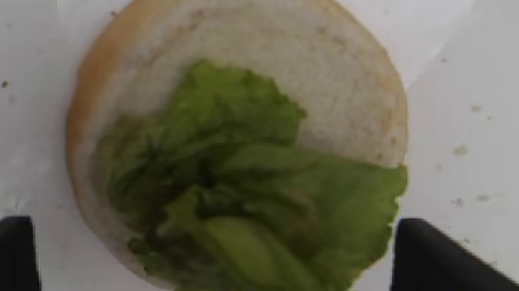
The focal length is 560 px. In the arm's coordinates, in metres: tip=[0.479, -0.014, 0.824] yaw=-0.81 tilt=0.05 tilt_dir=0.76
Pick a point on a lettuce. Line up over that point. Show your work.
Lettuce: at (237, 212)
Going straight down, the gripper lands at: (214, 260)
Gap right in the image ≈ 0.005 m
Gap up in the image ≈ 0.007 m
Image right, in the arm's axes = (cos(yaw), sin(yaw)) = (cos(-0.81), sin(-0.81)) = (0.689, -0.724)
Image up, in the arm's axes = (-sin(yaw), cos(yaw)) = (0.724, 0.689)
Move = gap right * image right + gap up * image up = 0.005 * (0.689, -0.724) + 0.007 * (0.724, 0.689) = (0.009, 0.001) m
Target = tip + move = (0.479, -0.014) + (0.009, 0.001) = (0.488, -0.013) m
Distance to move = sqrt(0.009^2 + 0.001^2) = 0.009 m
Lined up before the move (within 0.02 m)? 0.009 < 0.02, so yes
